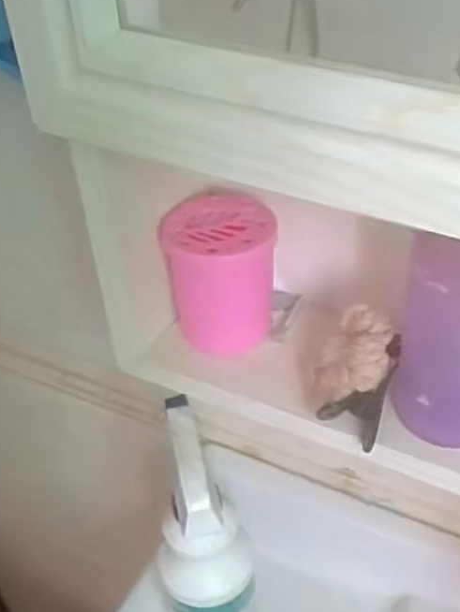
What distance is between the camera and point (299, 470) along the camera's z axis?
611 mm

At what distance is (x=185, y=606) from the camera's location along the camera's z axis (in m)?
0.494

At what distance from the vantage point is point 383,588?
1.963ft

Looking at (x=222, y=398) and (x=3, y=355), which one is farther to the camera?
(x=3, y=355)

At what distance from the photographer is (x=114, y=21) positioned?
29.6 centimetres

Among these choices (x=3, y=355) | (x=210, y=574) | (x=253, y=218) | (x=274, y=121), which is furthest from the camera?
(x=3, y=355)

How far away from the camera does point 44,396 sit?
0.793m

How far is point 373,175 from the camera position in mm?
268

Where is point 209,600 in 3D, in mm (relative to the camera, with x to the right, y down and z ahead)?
(-14, 201, 480)

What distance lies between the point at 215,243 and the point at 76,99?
112mm

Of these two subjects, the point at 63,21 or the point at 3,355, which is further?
the point at 3,355

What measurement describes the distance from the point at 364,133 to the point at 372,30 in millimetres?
2012

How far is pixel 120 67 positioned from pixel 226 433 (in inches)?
15.72

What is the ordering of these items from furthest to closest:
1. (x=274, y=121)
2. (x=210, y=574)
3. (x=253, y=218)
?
(x=210, y=574) → (x=253, y=218) → (x=274, y=121)

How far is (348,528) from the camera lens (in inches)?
24.05

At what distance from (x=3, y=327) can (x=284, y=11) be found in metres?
1.655

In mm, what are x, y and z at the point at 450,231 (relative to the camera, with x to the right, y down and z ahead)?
(82, -27, 265)

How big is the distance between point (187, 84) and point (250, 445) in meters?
0.400

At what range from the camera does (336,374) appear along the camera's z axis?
0.388 metres

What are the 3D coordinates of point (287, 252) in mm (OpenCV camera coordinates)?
(39, -35, 481)

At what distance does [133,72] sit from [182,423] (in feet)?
0.718

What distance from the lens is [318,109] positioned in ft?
0.865
